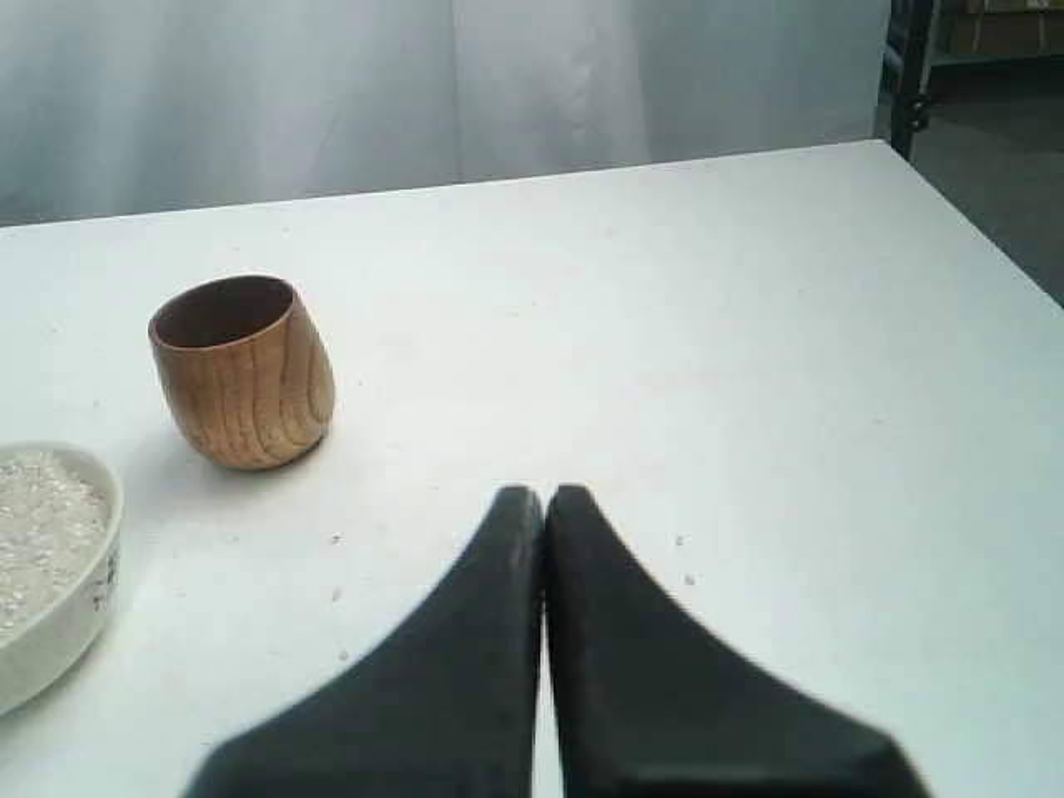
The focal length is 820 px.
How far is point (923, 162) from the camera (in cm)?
237.5
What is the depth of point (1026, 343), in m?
0.445
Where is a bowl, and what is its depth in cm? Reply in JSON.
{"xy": [42, 647], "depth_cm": 28.5}
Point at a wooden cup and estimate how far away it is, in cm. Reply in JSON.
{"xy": [241, 361], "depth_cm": 36.0}
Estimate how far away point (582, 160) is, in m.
0.842
